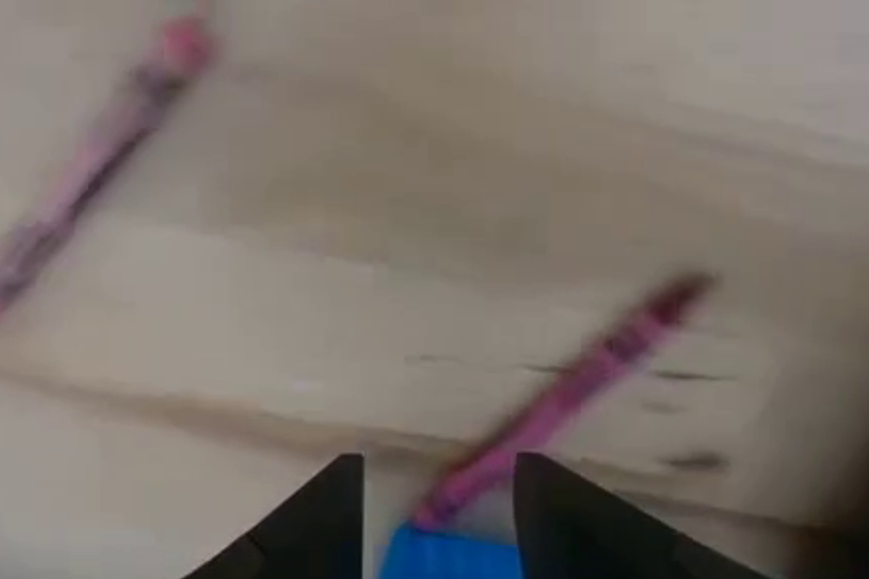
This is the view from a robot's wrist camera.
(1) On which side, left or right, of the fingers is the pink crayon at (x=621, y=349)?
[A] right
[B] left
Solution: [A] right
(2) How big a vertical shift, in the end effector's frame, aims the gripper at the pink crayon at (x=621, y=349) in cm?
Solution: Up 0.6 cm
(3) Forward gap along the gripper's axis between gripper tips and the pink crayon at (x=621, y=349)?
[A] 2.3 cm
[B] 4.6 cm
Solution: [B] 4.6 cm
